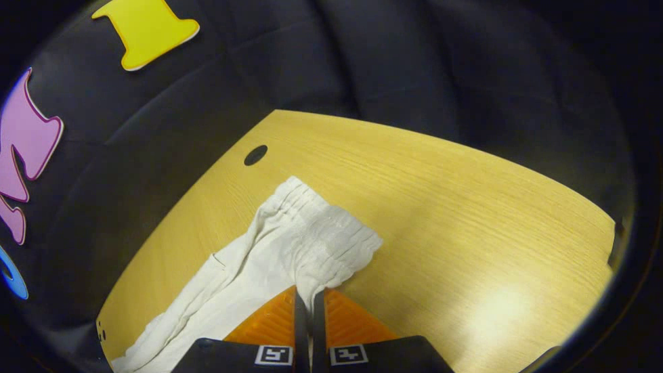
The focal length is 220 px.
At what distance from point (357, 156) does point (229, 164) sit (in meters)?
0.280

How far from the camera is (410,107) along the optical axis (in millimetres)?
488

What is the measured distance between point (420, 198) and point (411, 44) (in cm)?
42.3

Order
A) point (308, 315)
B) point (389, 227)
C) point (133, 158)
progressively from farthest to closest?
point (133, 158)
point (389, 227)
point (308, 315)

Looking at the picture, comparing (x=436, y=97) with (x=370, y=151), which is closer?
(x=370, y=151)

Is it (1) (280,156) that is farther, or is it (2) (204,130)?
(2) (204,130)

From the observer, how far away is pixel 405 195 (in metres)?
0.193

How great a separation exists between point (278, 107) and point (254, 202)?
353 millimetres

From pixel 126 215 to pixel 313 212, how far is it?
1.547 ft

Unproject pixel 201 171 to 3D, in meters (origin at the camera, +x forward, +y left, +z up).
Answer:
(0.446, 0.305, 0.043)

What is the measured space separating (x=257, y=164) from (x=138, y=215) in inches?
13.55

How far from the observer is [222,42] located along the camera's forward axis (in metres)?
0.326

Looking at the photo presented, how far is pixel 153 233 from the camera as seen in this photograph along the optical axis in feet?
1.203

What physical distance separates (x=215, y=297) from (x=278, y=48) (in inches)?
22.51

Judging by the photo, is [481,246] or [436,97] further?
[436,97]

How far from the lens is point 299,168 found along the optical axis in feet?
0.951

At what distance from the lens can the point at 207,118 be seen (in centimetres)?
40.0

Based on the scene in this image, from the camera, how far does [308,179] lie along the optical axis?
0.266 metres

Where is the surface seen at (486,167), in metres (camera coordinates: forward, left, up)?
(0.170, -0.151, 0.022)

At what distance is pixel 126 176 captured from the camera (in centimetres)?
30.4

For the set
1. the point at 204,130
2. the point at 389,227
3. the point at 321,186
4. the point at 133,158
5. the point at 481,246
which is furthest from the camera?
the point at 204,130

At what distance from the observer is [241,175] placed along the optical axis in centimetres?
34.6

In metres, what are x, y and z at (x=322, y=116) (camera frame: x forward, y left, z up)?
(0.370, 0.014, 0.141)
